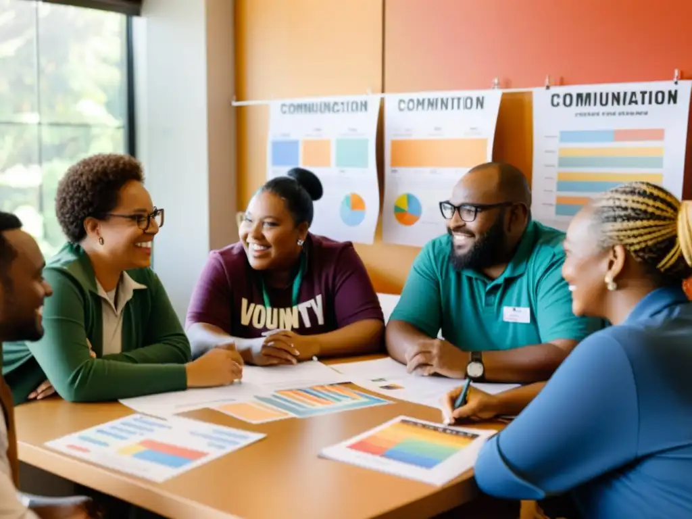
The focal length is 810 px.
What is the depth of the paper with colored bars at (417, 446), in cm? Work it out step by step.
Edges: (323, 448), (466, 471)
True span ≈ 29.4 cm
Apparent span = √((466 − 323)² + (471 − 448)²) = 145 px
Depth = focal length × true span ÷ apparent span = 810 × 29.4 ÷ 145 = 164.2 cm
